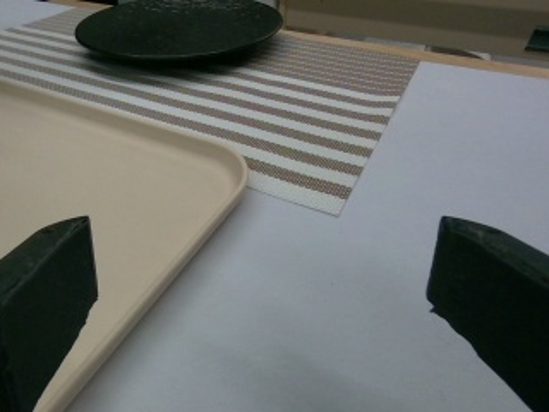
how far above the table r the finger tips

about 5.3 cm

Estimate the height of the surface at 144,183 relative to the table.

about 0.0 cm

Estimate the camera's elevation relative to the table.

about 13.3 cm

